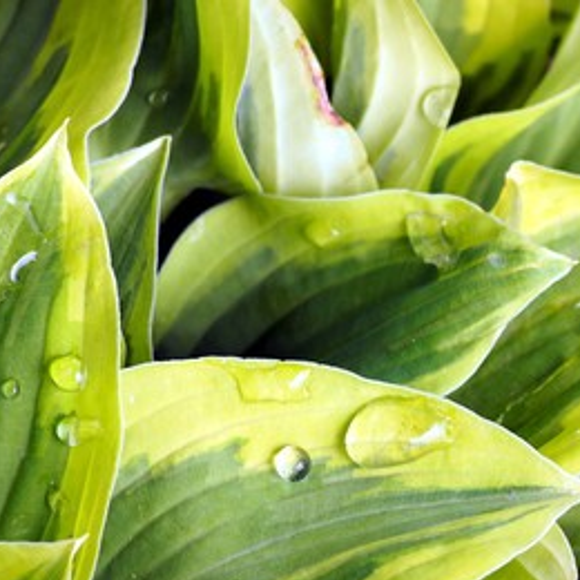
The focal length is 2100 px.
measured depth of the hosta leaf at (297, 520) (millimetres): 393
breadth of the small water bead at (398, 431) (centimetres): 1.2
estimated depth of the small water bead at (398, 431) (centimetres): 39.2
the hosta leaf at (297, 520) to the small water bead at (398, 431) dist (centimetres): 2.5
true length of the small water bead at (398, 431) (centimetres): 2.0
